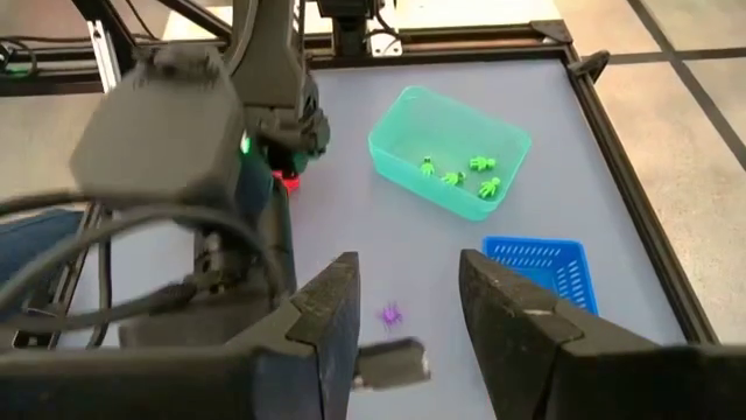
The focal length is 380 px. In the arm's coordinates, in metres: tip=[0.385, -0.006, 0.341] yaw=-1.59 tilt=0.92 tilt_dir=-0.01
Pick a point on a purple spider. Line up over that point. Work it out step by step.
Purple spider: at (392, 319)
Where the gripper would land: (399, 343)
Error right in the picture ≈ 0.004 m
Error up in the picture ≈ 0.084 m
Picture right, in the arm's axes = (cos(yaw), sin(yaw)) = (cos(-1.59), sin(-1.59)) = (-0.019, -1.000)
Picture up, in the arm's axes = (-sin(yaw), cos(yaw)) = (1.000, -0.019)
Move = error right × picture right + error up × picture up = 0.004 × (-0.019, -1.000) + 0.084 × (1.000, -0.019) = (0.084, -0.006) m
New position = tip + move = (0.385, -0.006) + (0.084, -0.006) = (0.469, -0.012) m
Distance to move = √(0.084² + (-0.006)²) = 0.084 m
Lined up to begin with (within 0.02 m)? 0.084 ≥ 0.02, so no
